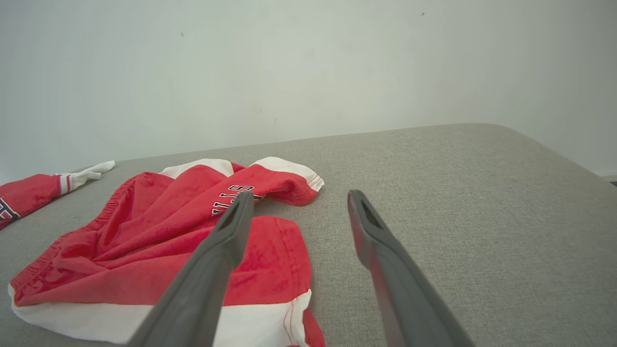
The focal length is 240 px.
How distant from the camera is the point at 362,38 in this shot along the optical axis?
55.6 cm

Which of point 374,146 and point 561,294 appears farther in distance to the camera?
point 374,146

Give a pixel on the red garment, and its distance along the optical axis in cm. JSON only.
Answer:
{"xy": [159, 231], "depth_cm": 24.3}

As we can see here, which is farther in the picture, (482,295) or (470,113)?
(470,113)

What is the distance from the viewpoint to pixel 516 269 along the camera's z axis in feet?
0.622

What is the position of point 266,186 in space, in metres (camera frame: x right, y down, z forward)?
(-0.046, -0.006, 0.259)

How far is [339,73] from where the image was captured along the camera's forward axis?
1.964 feet

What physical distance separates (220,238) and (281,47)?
621 mm

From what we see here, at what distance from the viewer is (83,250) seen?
23.3 centimetres

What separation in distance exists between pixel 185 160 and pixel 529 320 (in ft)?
1.770

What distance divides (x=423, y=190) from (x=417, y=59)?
44.7cm

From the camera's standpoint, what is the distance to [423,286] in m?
0.066

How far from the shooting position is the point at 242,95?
64.6cm

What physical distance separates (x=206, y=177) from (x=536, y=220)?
0.366m

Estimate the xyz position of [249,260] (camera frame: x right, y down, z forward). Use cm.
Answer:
(-5.3, 6.1, 21.1)

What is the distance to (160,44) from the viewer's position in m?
0.596

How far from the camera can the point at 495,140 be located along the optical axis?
386mm

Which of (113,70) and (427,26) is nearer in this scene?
(427,26)
